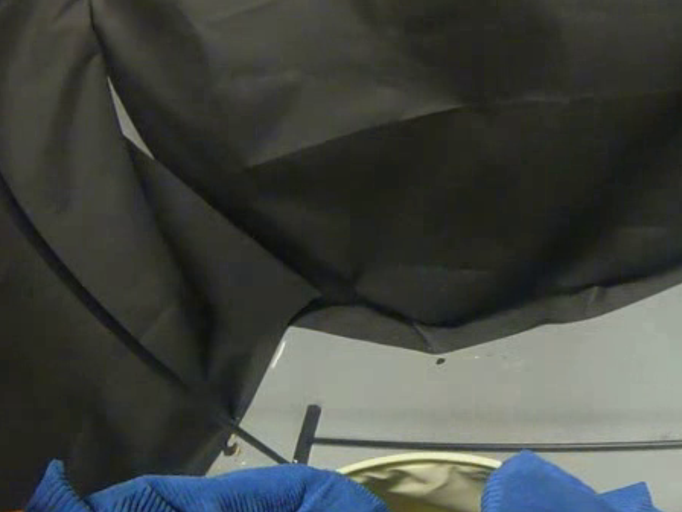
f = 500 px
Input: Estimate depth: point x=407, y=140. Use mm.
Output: It's roughly 714 mm from the lens.
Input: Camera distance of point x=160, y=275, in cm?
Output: It's 79.2 cm away.
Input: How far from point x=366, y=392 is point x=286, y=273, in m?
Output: 0.355 m
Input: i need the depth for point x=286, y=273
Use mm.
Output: Approximately 957 mm.
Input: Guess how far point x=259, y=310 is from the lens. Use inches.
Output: 37.7 in.
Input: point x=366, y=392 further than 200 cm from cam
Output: no
